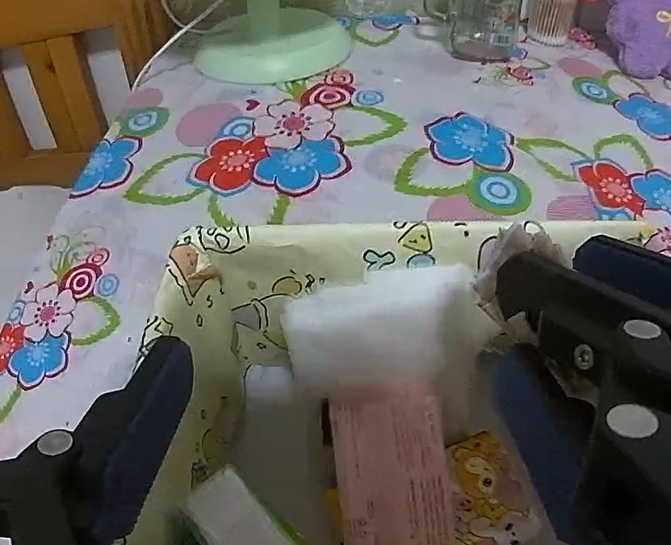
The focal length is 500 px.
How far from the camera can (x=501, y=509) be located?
16.6 centimetres

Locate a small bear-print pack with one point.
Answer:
(490, 497)

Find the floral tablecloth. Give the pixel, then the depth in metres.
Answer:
[466, 141], 0.382 metres

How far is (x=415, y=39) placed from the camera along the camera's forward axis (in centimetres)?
51.8

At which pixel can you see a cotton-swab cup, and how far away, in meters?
(551, 16), 0.495 meters

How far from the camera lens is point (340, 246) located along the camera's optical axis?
0.18m

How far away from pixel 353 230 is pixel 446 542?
0.387 feet

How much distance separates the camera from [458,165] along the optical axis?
1.186 ft

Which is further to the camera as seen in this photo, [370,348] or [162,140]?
[162,140]

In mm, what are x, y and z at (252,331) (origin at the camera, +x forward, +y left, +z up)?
(217, 37, -26)

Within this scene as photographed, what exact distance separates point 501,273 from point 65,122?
28.88 inches

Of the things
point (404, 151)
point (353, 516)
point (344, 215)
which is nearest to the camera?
point (353, 516)

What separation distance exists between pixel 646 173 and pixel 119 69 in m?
0.66

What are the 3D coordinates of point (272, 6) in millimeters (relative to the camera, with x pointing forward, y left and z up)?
(457, 66, 273)

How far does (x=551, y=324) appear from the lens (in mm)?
93

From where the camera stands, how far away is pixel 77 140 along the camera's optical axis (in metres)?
0.68

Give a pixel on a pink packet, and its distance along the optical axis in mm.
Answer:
(397, 497), 160 mm

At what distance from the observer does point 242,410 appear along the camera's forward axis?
22.4 cm

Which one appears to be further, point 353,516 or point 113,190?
point 113,190

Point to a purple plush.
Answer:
[647,4]

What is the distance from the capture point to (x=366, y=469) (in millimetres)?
166

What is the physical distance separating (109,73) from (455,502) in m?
0.68

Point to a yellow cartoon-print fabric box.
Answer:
(207, 295)
